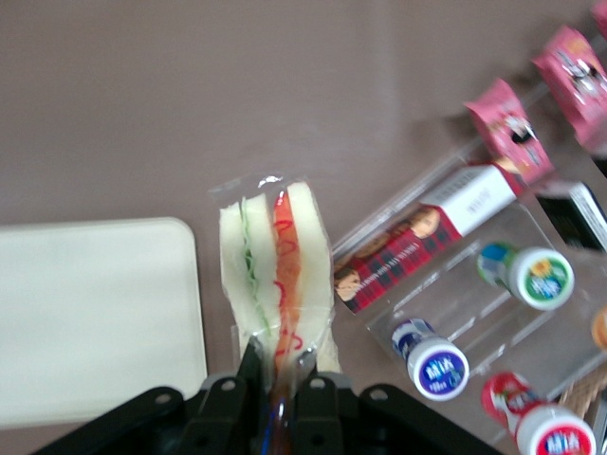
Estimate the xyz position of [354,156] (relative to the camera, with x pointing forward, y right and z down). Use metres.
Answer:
(0.493, 0.063, -0.096)

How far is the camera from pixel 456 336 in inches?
20.17

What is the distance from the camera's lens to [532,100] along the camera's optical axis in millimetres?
493

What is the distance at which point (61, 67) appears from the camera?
473mm

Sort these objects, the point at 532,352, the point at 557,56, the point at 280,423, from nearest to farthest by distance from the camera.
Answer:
the point at 280,423, the point at 557,56, the point at 532,352

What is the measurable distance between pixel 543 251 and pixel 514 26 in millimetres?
336

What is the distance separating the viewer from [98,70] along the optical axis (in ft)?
1.56

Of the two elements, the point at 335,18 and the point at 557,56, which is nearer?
the point at 557,56

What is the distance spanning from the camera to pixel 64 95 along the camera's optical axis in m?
0.48

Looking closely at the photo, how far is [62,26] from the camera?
47.0 cm

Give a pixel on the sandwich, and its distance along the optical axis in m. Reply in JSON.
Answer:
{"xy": [277, 270], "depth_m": 0.154}

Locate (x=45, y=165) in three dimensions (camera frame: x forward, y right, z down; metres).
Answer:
(0.481, -0.349, -0.084)

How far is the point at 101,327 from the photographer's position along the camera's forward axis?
49.8 centimetres

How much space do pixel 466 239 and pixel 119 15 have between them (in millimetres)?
546

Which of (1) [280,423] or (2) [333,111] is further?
(2) [333,111]

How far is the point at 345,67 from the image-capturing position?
485mm

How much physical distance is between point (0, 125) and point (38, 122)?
4.9 centimetres

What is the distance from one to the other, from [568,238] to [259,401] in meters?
0.41
